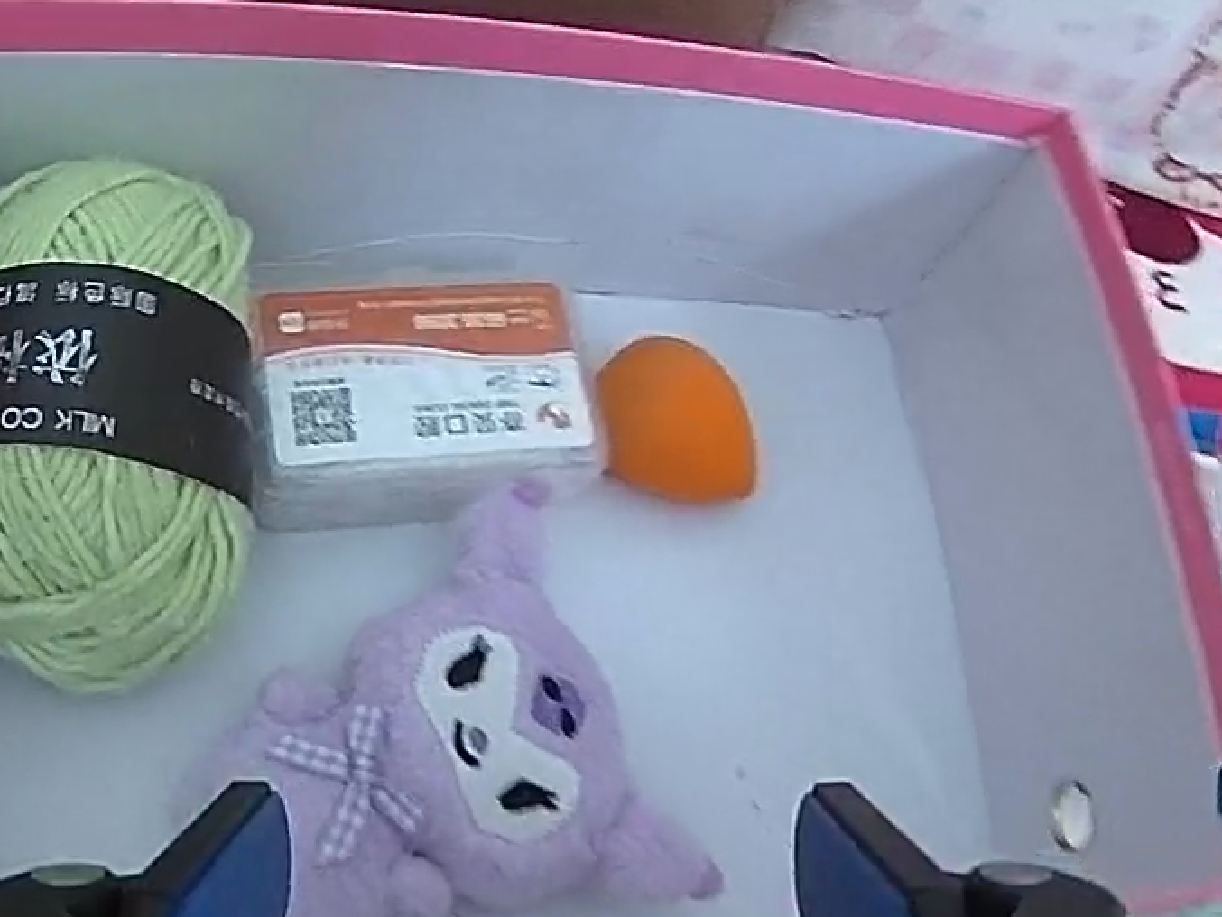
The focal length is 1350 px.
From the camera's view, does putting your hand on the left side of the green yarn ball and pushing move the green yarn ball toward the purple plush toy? yes
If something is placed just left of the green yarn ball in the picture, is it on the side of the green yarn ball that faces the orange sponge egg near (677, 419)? no
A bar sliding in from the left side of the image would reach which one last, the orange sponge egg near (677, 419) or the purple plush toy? the orange sponge egg
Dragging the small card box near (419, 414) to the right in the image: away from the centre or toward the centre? toward the centre
